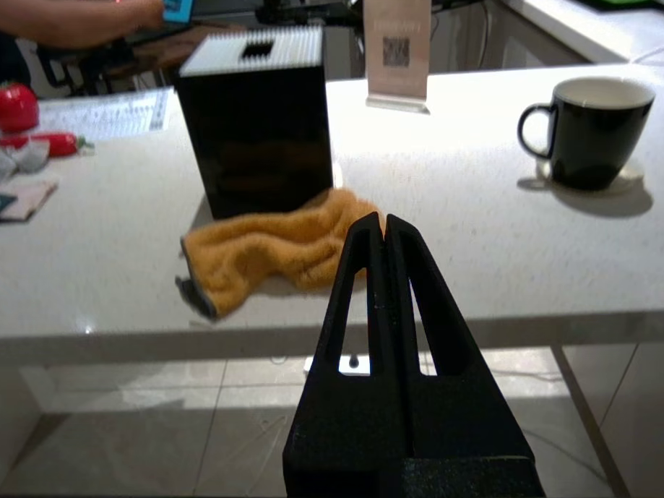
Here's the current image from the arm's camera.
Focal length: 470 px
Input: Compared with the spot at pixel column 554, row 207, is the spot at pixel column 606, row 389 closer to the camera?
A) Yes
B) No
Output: B
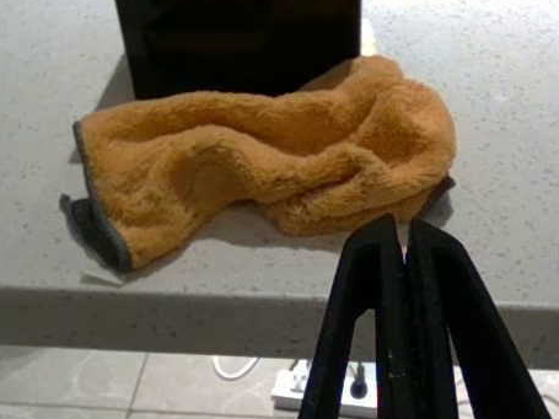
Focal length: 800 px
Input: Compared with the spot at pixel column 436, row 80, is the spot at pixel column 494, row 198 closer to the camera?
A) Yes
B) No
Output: A
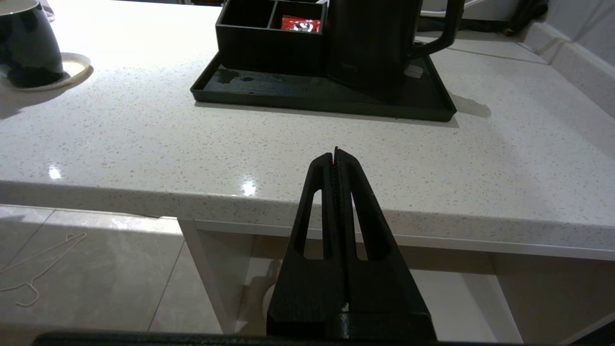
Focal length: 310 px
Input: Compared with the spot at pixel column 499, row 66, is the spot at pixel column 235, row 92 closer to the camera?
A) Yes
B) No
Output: A
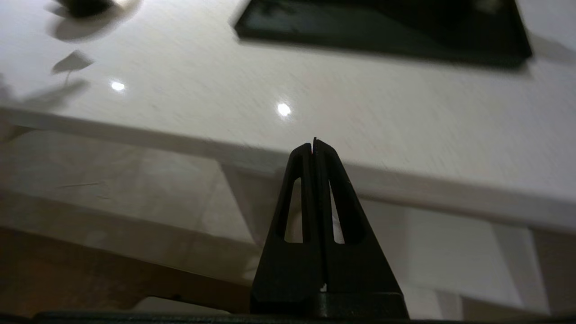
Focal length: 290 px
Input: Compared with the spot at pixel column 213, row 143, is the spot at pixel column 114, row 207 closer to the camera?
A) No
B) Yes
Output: A
